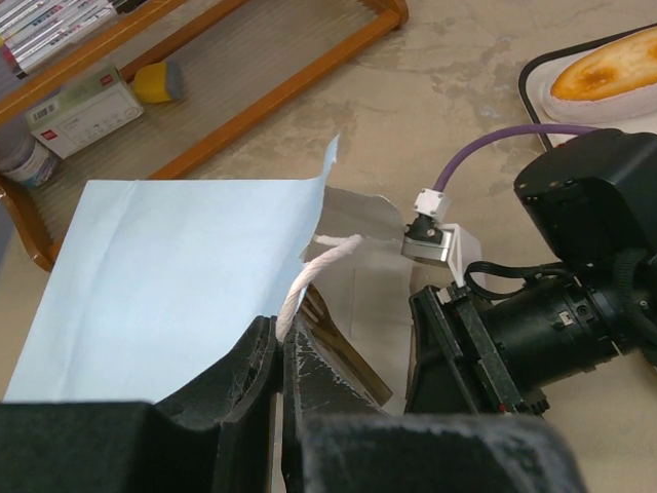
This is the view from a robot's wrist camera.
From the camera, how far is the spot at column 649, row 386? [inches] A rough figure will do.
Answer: 14 in
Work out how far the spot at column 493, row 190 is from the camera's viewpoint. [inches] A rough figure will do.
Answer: 17 in
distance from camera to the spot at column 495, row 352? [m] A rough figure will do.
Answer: 0.26 m
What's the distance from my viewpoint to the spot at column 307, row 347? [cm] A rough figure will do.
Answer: 11 cm
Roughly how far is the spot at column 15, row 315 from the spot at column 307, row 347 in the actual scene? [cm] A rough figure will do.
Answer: 48 cm
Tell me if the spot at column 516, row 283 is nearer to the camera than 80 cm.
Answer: yep
